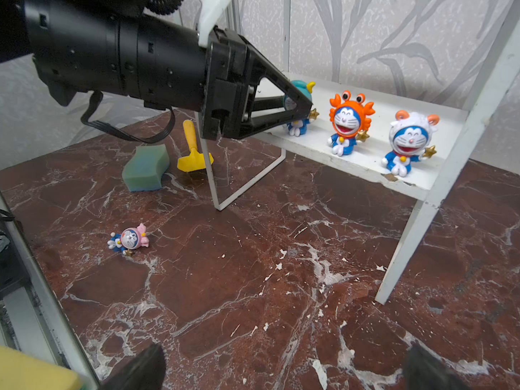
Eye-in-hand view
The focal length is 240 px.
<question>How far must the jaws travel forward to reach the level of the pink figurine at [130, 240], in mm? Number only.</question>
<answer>235</answer>
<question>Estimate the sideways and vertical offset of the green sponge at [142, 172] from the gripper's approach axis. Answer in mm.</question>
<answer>left by 248; down by 45</answer>
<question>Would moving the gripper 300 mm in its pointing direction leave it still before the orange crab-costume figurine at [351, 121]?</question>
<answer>no</answer>
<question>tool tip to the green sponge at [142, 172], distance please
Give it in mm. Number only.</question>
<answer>449</answer>
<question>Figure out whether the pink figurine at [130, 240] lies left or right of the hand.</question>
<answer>left</answer>
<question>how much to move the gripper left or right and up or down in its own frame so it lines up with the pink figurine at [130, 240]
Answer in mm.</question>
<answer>left by 210; down by 95</answer>
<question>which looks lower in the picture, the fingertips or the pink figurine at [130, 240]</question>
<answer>the fingertips</answer>
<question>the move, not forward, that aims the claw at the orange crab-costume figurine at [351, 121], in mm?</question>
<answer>right by 63; up by 62</answer>
